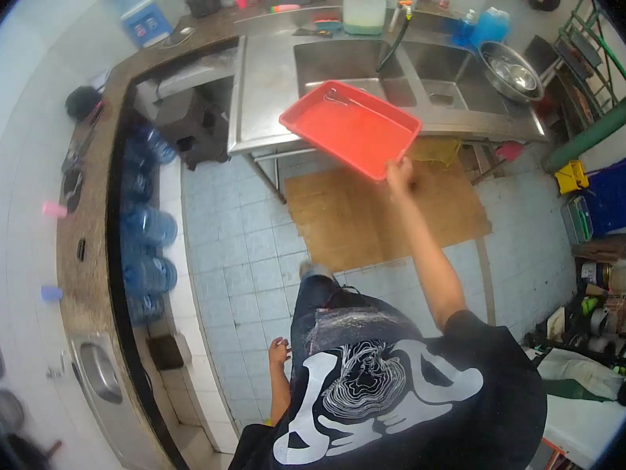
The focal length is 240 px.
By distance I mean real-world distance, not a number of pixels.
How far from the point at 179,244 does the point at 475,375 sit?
1.83 metres

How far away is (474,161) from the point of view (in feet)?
4.69

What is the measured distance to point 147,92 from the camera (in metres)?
1.22

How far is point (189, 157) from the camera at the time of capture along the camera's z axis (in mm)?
1695

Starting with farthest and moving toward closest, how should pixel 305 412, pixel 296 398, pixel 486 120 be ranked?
pixel 486 120 > pixel 296 398 > pixel 305 412

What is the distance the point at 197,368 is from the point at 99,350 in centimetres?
84.6

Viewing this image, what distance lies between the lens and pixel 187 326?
1482mm

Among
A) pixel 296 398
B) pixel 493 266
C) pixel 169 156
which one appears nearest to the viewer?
pixel 296 398

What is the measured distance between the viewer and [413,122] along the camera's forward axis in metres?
0.60

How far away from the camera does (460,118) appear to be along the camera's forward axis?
763 mm

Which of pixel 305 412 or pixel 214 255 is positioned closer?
pixel 305 412

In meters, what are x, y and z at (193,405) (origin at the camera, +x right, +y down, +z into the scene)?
(-0.935, 1.366, 1.384)

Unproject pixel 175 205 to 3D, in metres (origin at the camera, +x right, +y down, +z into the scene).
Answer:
(-1.083, -0.225, 1.667)

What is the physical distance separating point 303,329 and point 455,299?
1.228 ft

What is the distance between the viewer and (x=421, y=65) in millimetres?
1192

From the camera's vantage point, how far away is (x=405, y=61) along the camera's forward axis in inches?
32.14

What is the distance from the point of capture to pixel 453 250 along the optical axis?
5.268 ft

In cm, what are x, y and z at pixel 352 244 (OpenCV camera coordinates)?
(27.4, 6.6, 164.4)

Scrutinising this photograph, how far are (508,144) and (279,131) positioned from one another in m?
1.19

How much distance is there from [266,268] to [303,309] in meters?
0.95

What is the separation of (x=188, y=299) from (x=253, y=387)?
0.79 m

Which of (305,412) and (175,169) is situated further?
(175,169)

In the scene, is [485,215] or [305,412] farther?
[485,215]
